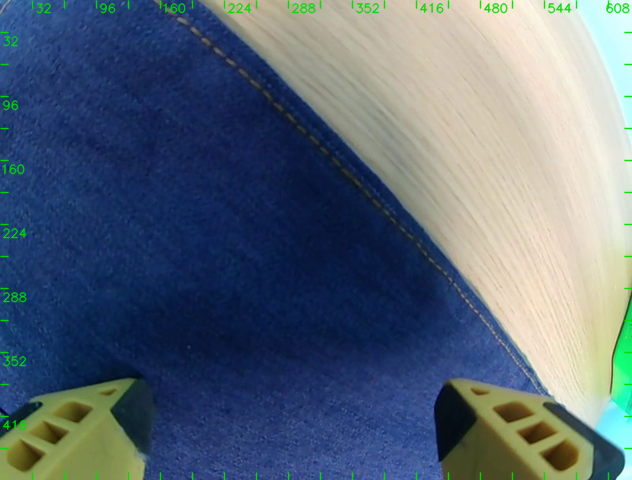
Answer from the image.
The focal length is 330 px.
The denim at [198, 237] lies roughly 6 cm from the fingertips.
